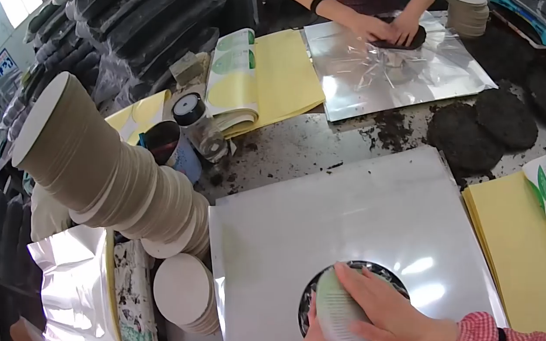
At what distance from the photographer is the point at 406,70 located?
25.47 inches

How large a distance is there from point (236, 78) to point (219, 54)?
0.159m

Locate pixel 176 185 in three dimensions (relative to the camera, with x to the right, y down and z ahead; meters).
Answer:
(-0.187, 0.027, 0.492)

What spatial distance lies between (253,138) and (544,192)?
2.370 ft

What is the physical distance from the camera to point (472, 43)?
61.5cm

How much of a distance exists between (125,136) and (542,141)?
1.241 meters

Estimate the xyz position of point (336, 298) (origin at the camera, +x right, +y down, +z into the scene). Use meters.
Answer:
(0.076, 0.169, 0.315)

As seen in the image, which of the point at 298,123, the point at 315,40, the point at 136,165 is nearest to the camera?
the point at 136,165

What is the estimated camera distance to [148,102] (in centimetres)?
81.3

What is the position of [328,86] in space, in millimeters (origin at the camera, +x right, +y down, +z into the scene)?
(137, -219, 658)

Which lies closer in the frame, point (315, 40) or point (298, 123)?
point (298, 123)

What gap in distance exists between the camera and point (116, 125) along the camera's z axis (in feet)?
2.661

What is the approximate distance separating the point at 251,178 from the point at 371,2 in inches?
34.61

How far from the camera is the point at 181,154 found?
0.596 meters

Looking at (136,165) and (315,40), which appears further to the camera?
(315,40)

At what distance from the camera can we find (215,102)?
731 millimetres

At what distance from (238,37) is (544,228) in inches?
43.96

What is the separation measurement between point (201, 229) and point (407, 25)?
77.9 centimetres

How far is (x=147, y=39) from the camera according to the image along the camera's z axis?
54.11 inches

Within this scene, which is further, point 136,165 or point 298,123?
point 298,123

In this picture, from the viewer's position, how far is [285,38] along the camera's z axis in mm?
921

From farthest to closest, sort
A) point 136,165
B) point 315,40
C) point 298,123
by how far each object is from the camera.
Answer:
point 315,40 > point 298,123 > point 136,165

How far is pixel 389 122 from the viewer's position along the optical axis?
1.960 feet
